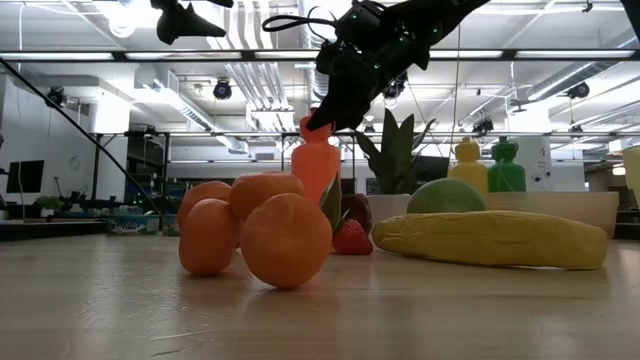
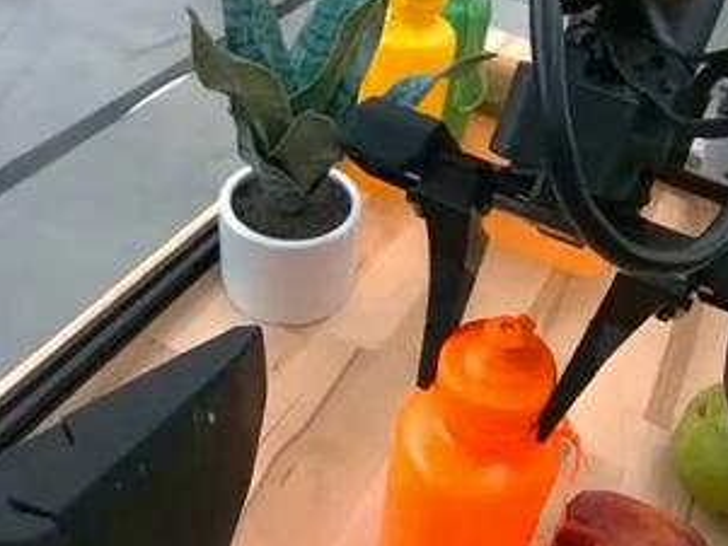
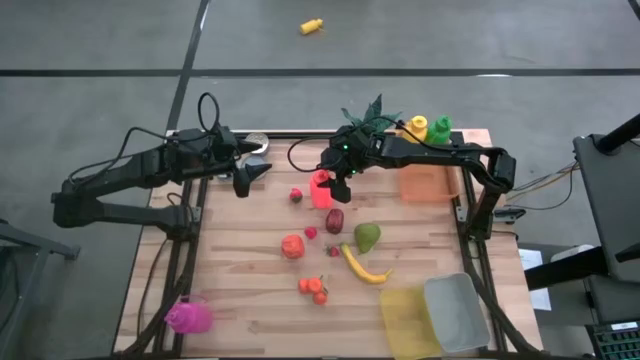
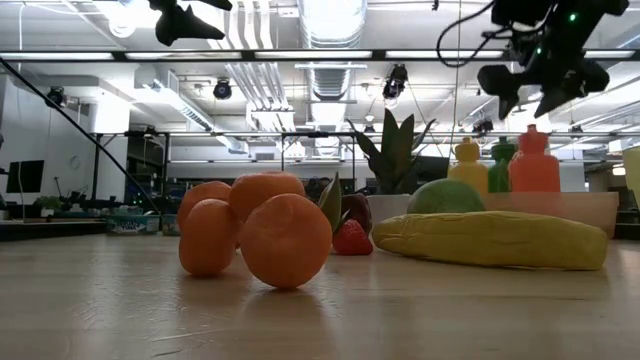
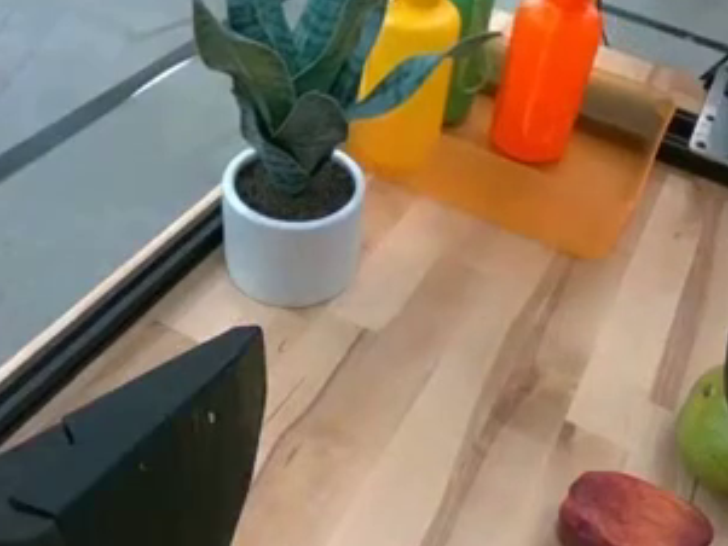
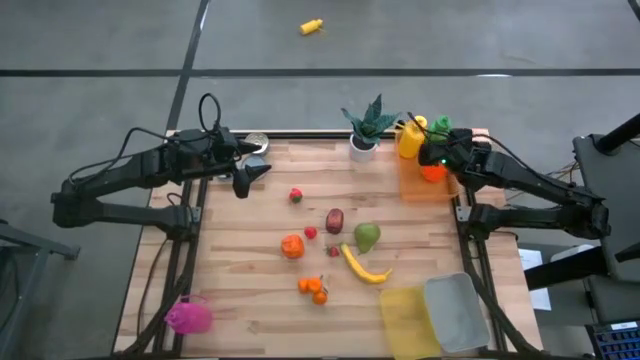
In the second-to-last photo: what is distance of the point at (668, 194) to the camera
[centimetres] roughly 67.5 centimetres
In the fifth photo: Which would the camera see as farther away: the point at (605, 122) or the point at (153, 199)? the point at (153, 199)
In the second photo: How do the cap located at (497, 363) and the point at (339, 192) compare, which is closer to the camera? the cap located at (497, 363)
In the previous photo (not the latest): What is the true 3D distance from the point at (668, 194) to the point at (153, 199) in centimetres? roughly 142.8 centimetres
